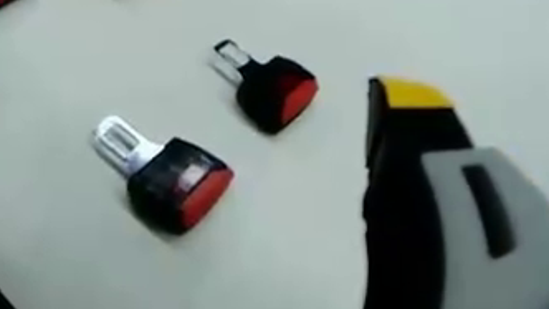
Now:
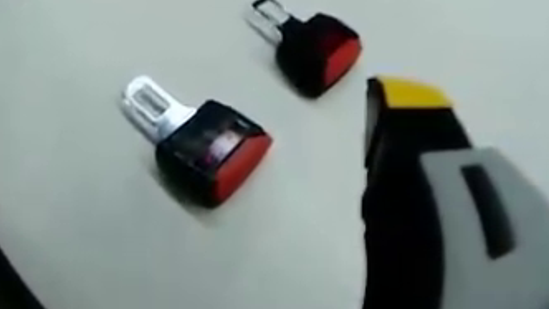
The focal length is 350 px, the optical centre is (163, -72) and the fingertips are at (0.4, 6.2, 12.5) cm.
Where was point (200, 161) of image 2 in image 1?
[169, 192]
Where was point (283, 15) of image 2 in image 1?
[243, 58]
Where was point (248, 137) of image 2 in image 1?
[212, 171]
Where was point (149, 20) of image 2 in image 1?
[117, 62]
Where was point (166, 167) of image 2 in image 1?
[136, 198]
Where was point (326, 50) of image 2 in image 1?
[284, 90]
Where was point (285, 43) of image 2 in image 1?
[245, 84]
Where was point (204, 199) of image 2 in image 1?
[172, 226]
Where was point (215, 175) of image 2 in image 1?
[182, 205]
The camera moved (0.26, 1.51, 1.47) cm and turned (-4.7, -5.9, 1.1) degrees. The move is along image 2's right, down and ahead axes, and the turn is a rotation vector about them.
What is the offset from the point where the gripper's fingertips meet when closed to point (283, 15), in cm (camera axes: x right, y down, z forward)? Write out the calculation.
In image 1: (243, 58)
Lens distortion: too large to triangulate
Depth by eye ≈ 24.0 cm
Right of the camera ≈ 8.8 cm
Down from the camera ≈ 6.4 cm
Offset = (right, down, depth) - fingertips = (8.8, 6.4, 24.0) - (0.4, 6.2, 12.5) = (8.4, 0.2, 11.5) cm
Between the fingers? no
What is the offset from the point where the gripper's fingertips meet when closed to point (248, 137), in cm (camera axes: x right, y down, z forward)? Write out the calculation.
In image 1: (212, 171)
Lens distortion: too large to triangulate
Depth by eye ≈ 14.6 cm
Right of the camera ≈ 4.2 cm
Down from the camera ≈ 10.3 cm
Offset = (right, down, depth) - fingertips = (4.2, 10.3, 14.6) - (0.4, 6.2, 12.5) = (3.8, 4.1, 2.1) cm
Between the fingers? no
